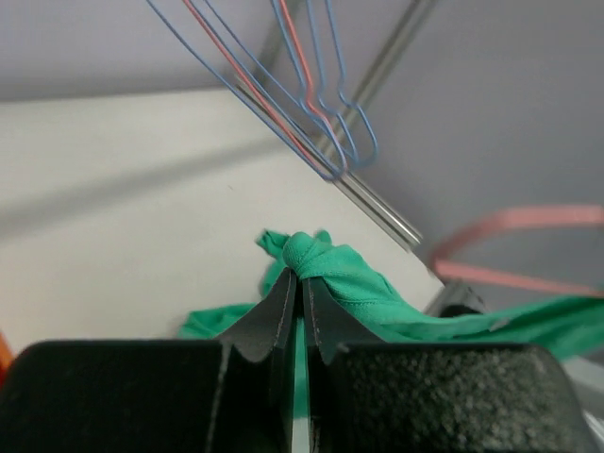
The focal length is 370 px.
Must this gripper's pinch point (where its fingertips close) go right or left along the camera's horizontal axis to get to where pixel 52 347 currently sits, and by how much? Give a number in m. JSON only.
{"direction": "left", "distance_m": 0.022}

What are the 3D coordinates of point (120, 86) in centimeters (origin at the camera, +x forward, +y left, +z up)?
(74.1, 37.2, 29.5)

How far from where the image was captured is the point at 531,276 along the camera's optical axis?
2.536 ft

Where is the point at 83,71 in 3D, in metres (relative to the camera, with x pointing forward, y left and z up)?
(0.665, 0.401, 0.292)

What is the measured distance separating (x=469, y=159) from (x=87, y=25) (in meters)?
0.737

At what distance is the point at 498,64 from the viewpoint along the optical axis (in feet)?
2.135

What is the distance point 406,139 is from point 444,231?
0.224 metres

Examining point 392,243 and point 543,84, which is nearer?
point 543,84

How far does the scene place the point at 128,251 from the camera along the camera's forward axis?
1.724 ft

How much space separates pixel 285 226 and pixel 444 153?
366 millimetres

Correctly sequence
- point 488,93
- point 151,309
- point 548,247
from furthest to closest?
point 548,247 → point 488,93 → point 151,309

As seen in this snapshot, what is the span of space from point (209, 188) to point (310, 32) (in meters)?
0.480

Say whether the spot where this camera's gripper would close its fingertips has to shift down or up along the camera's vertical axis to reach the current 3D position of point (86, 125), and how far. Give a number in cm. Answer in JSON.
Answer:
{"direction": "up", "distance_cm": 20.4}

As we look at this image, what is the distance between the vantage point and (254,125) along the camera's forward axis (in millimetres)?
873

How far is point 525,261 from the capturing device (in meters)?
0.768

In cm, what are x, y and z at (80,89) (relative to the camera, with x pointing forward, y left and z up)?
(68.6, 41.9, 26.8)

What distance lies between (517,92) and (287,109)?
55.1 centimetres

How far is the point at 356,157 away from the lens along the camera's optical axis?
0.858 meters

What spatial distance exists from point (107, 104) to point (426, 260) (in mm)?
742

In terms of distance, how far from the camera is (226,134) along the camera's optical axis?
803mm

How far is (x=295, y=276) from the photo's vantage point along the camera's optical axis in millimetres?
135

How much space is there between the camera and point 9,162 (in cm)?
52.7

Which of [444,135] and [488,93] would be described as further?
[444,135]

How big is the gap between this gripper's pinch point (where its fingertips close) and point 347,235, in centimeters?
63.0

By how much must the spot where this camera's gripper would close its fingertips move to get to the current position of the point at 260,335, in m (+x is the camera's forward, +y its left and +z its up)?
(-0.068, 0.008, -0.006)

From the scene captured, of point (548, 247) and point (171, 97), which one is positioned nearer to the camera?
point (548, 247)

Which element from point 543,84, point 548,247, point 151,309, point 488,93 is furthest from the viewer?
point 548,247
